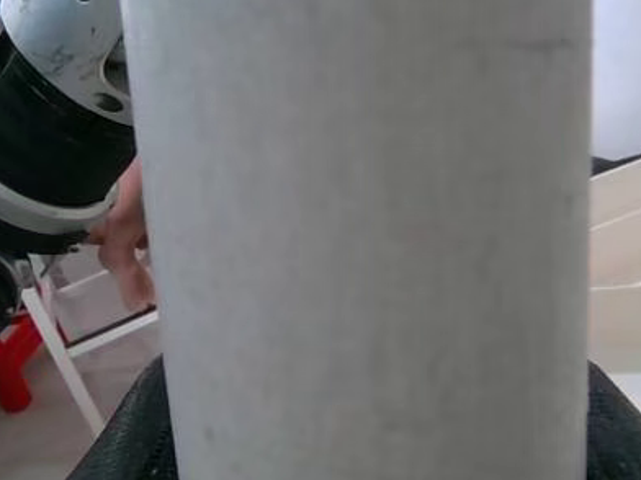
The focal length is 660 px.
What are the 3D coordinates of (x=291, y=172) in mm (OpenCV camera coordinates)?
(-2, -6, 55)

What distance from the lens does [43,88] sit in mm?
203

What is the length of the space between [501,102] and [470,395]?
2.5 cm

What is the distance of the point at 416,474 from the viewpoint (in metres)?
0.055

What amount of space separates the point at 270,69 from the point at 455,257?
0.022m

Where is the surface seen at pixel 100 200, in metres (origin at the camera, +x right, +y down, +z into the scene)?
(-0.080, -0.014, 0.239)

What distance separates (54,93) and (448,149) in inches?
7.07

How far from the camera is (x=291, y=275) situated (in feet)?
0.184

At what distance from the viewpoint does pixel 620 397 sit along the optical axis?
77mm

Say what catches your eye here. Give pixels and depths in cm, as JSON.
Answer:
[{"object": "leg", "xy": [381, 258], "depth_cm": 5.5}]

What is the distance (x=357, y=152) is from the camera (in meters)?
0.054

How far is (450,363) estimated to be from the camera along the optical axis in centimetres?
5.7

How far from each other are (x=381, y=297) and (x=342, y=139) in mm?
13

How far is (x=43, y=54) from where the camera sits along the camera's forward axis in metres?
0.196

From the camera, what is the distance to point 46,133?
0.698 feet
